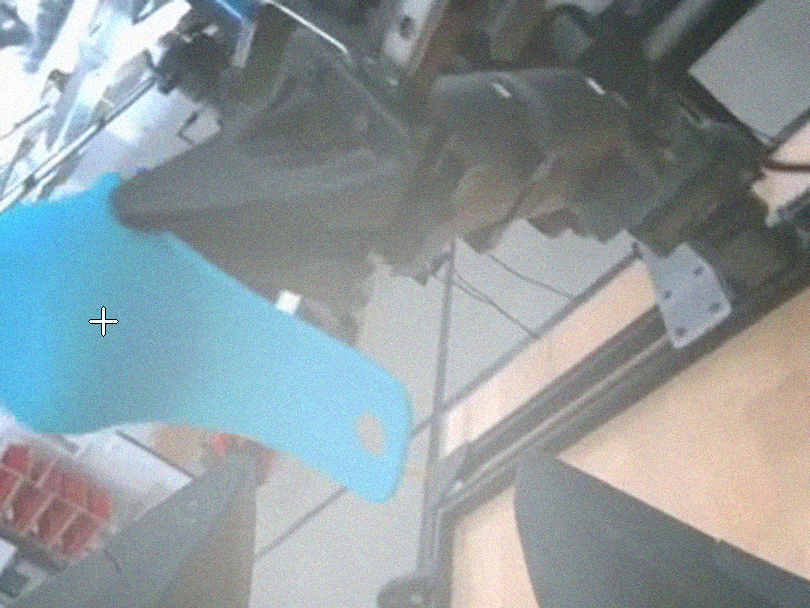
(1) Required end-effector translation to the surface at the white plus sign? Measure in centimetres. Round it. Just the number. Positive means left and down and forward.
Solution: 7, 0, 7
